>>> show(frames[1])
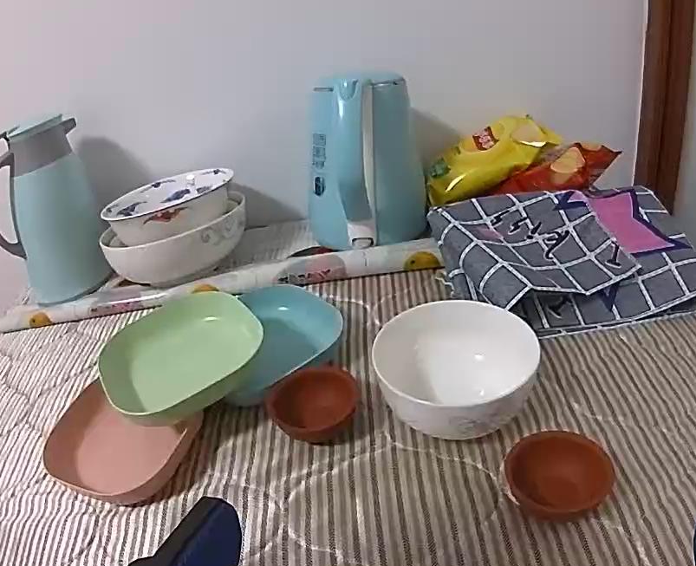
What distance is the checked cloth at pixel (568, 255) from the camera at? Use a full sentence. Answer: The checked cloth at pixel (568, 255) lies at roughly 20 in from the camera.
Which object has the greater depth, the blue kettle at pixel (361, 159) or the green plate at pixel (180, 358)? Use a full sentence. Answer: Seen from the camera, of the blue kettle at pixel (361, 159) and the green plate at pixel (180, 358) the further one is the blue kettle.
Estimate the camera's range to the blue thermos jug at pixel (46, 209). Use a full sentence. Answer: The depth at the blue thermos jug at pixel (46, 209) is 24 in.
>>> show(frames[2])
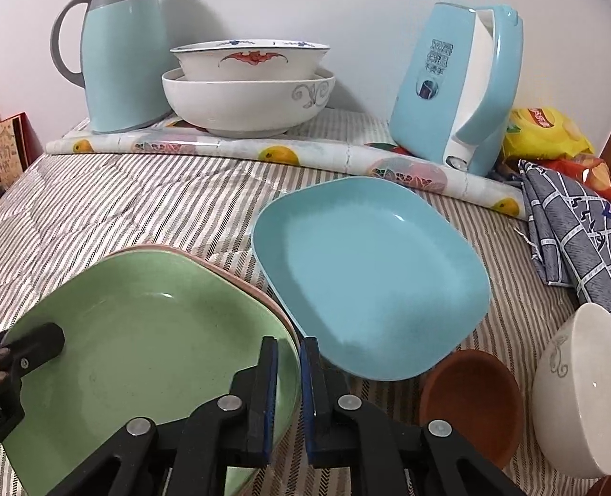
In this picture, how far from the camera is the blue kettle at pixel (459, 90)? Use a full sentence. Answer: Looking through the camera, the blue kettle at pixel (459, 90) is about 9 in away.
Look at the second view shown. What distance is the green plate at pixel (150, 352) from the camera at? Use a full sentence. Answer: Measured from the camera, the green plate at pixel (150, 352) is 5 in away.
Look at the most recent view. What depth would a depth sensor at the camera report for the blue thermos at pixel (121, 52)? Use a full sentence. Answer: The estimated depth of the blue thermos at pixel (121, 52) from the camera is 9 in.
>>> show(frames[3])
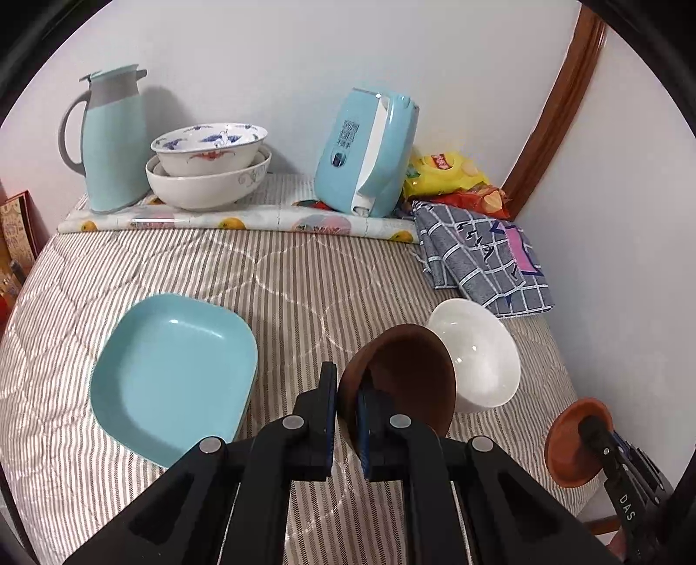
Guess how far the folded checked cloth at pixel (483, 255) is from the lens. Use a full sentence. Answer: The folded checked cloth at pixel (483, 255) lies at roughly 15 in from the camera.
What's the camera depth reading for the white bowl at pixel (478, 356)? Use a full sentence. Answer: Measured from the camera, the white bowl at pixel (478, 356) is 11 in away.
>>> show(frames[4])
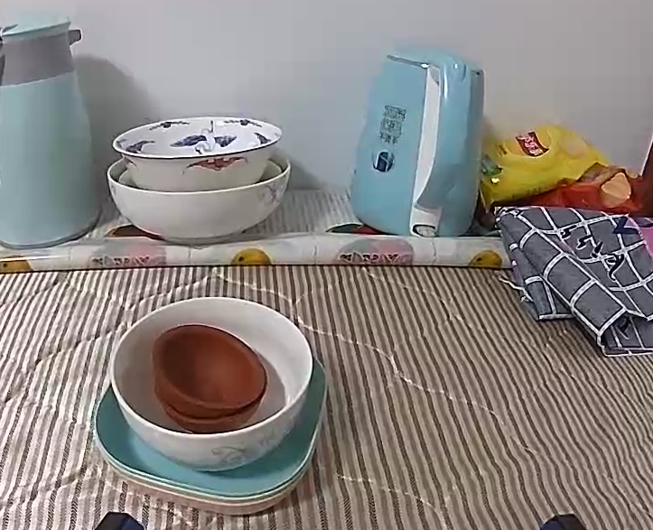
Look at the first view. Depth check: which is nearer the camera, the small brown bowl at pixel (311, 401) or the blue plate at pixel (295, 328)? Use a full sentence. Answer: Looking at the small brown bowl at pixel (311, 401) and the blue plate at pixel (295, 328), what sits nearer the lens is the small brown bowl.
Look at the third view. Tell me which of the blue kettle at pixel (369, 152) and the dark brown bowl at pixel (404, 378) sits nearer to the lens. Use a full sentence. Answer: Between the blue kettle at pixel (369, 152) and the dark brown bowl at pixel (404, 378), the one closer to the camera is the dark brown bowl.
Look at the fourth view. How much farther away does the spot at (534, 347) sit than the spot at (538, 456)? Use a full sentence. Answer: Seen from the camera, the spot at (534, 347) lies further off than the spot at (538, 456) by about 5 in.
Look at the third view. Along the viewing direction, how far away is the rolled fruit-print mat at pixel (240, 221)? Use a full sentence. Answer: From where the picture was taken, the rolled fruit-print mat at pixel (240, 221) is about 13 in away.
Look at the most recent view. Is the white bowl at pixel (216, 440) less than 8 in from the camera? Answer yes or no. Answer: no
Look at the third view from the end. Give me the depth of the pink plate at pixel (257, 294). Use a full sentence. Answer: The z-distance from the camera to the pink plate at pixel (257, 294) is 6 in.
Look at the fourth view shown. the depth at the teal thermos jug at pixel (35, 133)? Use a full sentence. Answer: The distance from the camera to the teal thermos jug at pixel (35, 133) comes out to 20 in.
